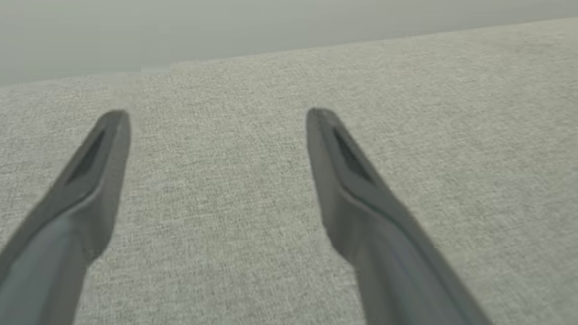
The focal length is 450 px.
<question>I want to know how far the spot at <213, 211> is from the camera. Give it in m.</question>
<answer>0.199</answer>
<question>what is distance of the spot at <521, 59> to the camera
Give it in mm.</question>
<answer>349</answer>
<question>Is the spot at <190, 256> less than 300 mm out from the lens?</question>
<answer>yes</answer>
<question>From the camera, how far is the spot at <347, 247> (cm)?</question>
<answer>8.7</answer>
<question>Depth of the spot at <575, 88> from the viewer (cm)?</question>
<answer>31.3</answer>
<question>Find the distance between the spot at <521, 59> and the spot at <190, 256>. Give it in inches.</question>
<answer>11.4</answer>
